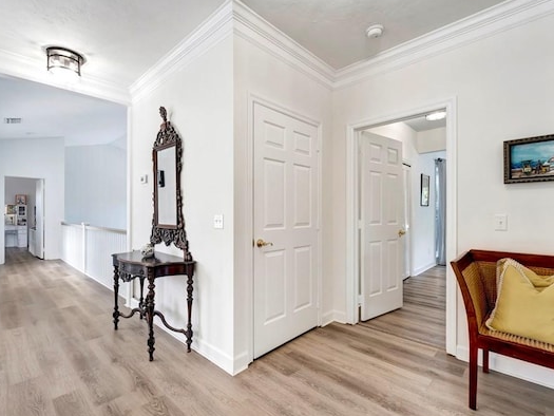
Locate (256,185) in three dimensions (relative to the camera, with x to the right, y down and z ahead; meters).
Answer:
(-0.17, -0.18, 2.36)

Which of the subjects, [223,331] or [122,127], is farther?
[122,127]

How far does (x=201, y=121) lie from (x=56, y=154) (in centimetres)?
675

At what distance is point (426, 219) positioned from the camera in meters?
6.11

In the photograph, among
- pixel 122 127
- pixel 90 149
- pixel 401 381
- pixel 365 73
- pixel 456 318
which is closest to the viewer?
pixel 401 381

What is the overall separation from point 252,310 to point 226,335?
269 mm

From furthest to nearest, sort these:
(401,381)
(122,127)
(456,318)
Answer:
(122,127), (456,318), (401,381)

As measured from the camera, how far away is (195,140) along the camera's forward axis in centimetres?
251

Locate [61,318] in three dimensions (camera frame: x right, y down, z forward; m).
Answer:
(-2.43, 1.24, 3.09)

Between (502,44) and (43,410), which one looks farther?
(502,44)

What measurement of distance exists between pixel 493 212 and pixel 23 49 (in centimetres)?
425

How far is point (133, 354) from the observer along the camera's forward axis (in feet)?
7.72

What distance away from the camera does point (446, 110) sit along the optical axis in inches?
101

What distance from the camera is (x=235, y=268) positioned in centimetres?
216

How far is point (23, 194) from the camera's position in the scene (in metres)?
9.57

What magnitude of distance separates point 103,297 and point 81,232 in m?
2.30

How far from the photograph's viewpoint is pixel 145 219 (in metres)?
3.24

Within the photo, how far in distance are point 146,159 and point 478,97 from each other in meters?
3.19

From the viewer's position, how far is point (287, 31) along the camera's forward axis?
96.7 inches

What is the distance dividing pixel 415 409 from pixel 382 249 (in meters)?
1.79

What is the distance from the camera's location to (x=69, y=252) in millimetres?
6300

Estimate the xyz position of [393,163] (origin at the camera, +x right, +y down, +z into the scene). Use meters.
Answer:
(1.38, -0.53, 3.60)
